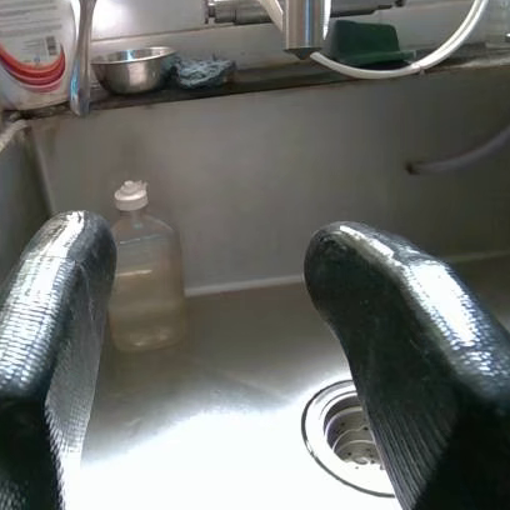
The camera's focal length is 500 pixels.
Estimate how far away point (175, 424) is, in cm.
42.9
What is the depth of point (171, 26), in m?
0.50
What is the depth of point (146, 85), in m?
0.48
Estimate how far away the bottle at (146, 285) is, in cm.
51.5
